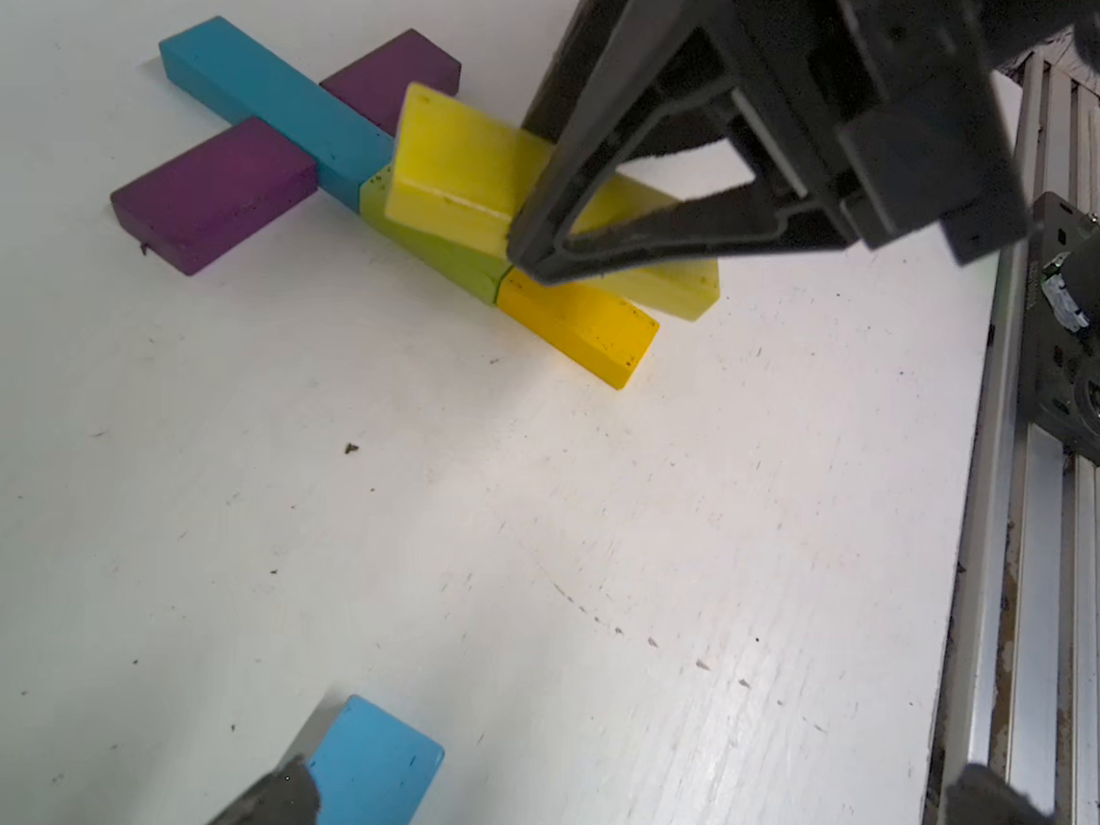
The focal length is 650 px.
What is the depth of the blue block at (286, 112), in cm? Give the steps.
Actual size ~ 8.9 cm
Endpoints: (176, 35), (373, 173)
Apparent size = sqrt((373 - 176)**2 + (173 - 35)**2) = 241 px
Distance = focal length * actual size / apparent size = 650 * 8.9 / 241 = 24.0 cm
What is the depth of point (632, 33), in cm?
13.0
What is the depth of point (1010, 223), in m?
0.124
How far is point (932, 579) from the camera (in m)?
0.269
